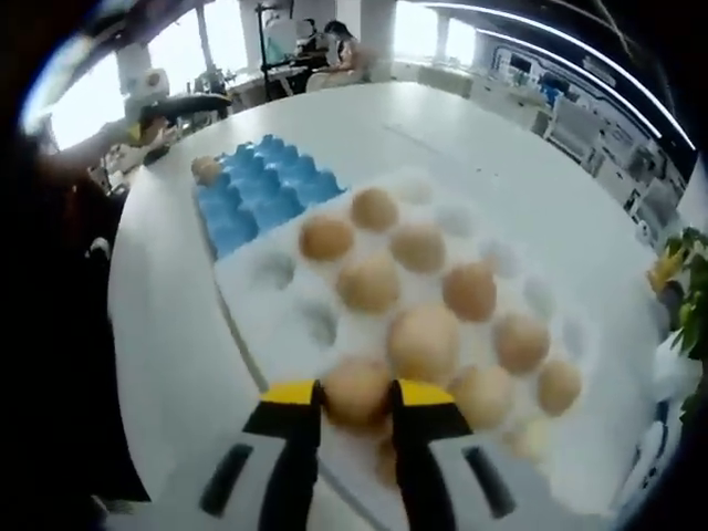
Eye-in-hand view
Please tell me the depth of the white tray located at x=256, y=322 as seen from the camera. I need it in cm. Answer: 14.3cm.
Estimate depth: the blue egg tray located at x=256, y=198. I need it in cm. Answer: 21.9cm.
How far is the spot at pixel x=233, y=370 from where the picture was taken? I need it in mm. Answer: 151mm.
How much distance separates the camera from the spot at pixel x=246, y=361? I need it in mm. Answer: 156mm.
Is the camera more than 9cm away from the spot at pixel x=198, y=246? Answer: Yes.
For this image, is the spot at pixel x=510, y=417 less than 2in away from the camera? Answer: No.
